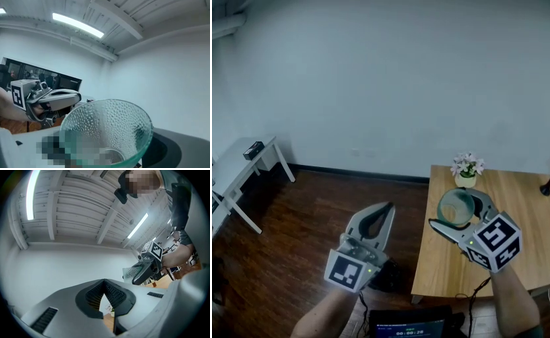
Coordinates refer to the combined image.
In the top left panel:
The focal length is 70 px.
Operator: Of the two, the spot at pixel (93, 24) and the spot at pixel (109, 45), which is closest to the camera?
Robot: the spot at pixel (93, 24)
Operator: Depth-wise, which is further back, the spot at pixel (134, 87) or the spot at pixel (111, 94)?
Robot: the spot at pixel (111, 94)
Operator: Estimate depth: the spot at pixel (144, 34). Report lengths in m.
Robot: 1.33 m
